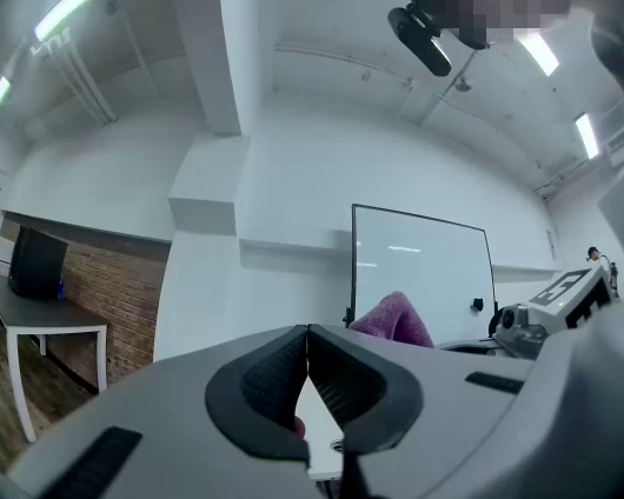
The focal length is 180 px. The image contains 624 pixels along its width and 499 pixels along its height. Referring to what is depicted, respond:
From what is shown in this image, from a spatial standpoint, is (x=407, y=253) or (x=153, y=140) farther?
(x=153, y=140)

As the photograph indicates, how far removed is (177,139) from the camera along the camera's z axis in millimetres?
1161

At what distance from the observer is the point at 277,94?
1.430 m

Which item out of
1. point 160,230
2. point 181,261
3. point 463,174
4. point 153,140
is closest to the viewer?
point 181,261

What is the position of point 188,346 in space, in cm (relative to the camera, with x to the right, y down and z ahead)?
(-65.3, 53.0, 77.4)

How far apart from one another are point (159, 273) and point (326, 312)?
119.5 centimetres

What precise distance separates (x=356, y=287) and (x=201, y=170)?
108.0 cm

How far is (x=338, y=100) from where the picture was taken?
60.12 inches

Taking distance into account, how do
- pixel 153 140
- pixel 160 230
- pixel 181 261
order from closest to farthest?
1. pixel 181 261
2. pixel 160 230
3. pixel 153 140

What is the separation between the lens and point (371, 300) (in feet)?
2.815

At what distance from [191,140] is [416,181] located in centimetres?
195.7

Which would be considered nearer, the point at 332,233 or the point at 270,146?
the point at 332,233

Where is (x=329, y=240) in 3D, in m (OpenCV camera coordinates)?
(0.103, -0.053, 1.067)

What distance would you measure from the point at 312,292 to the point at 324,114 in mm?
1572

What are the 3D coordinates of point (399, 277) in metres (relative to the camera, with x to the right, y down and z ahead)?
(0.477, 0.153, 0.912)

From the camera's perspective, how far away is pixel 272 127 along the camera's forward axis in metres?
1.278

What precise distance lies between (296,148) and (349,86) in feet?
3.310

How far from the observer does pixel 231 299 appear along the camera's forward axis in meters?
0.938

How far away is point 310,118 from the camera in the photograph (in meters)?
1.372

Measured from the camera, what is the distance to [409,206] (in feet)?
4.088

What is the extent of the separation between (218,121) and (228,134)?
0.367 feet

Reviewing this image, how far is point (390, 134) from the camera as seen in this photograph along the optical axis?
1.473 m

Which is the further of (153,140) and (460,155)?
(460,155)
